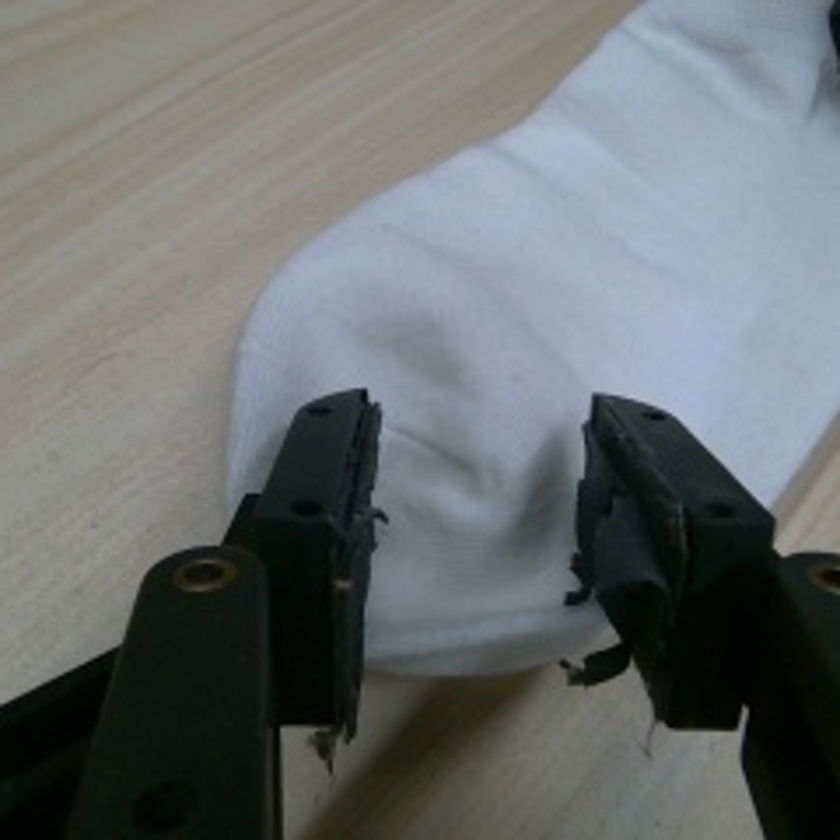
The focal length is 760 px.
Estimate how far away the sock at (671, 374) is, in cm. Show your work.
True size ≈ 8.2 cm
Edge pixels: (487, 145), (774, 502)
Apparent size = √((774 - 487)² + (502 - 145)²) = 458 px
Depth = focal length · true size / apparent size = 760 · 8.2 / 458 = 13.6 cm
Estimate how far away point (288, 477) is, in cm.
7.5
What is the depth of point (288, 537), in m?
0.069
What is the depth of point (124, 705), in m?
0.053
